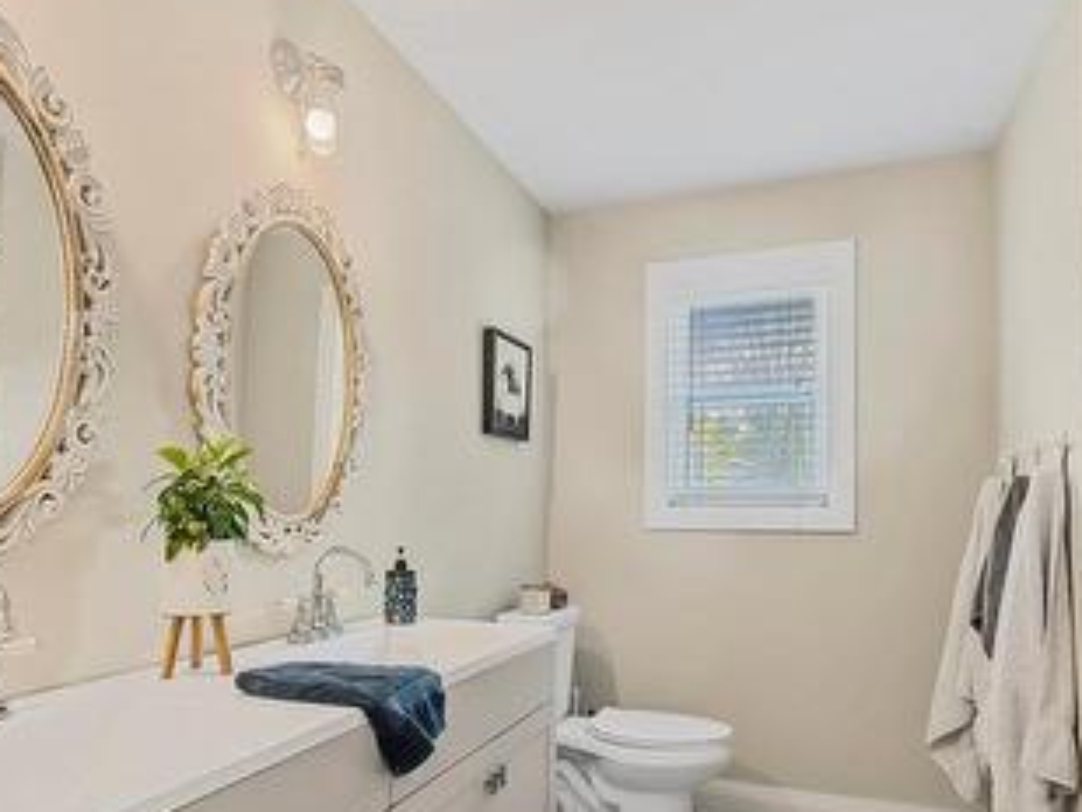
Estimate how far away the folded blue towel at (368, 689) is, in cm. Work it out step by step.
Opposite edges: (243, 669), (419, 767)
Real size ≈ 30.4 cm
Apparent size = sqrt((419 - 243)^2 + (767 - 669)^2) = 201 px
Focal length ≈ 780 px
Depth = focal length * real size / apparent size = 780 * 30.4 / 201 = 118.0 cm
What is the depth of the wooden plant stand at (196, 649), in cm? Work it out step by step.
Opposite edges: (161, 650), (232, 650)
Real size ≈ 12.2 cm
Apparent size = 232 - 161 = 71 px
Depth = focal length * real size / apparent size = 780 * 12.2 / 71 = 134.0 cm
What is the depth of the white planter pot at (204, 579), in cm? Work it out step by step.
Opposite edges: (212, 542), (212, 615)
Real size ≈ 12.4 cm
Apparent size = 615 - 542 = 73 px
Depth = focal length * real size / apparent size = 780 * 12.4 / 73 = 132.5 cm
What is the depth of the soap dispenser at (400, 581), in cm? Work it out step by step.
Opposite edges: (400, 547), (400, 625)
Real size ≈ 20.0 cm
Apparent size = 625 - 547 = 78 px
Depth = focal length * real size / apparent size = 780 * 20.0 / 78 = 200.0 cm
